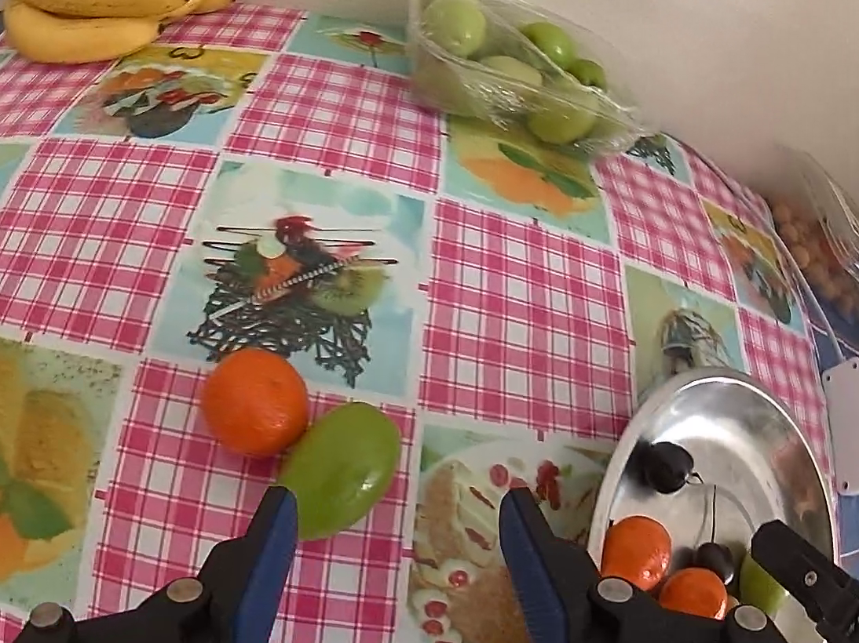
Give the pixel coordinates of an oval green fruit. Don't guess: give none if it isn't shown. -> x=341, y=482
